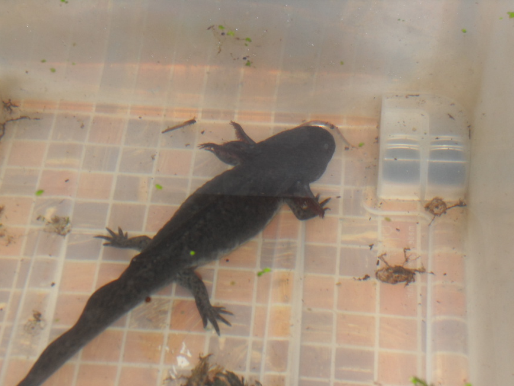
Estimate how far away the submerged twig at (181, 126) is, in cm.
82.3
